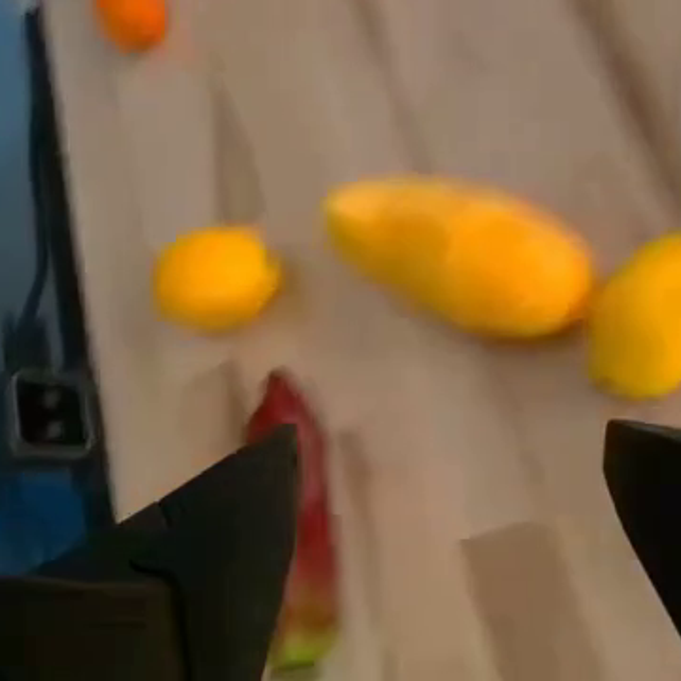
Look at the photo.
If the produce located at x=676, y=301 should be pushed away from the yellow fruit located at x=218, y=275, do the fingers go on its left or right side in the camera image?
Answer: Left
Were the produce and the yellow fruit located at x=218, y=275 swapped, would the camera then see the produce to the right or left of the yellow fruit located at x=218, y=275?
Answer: Left
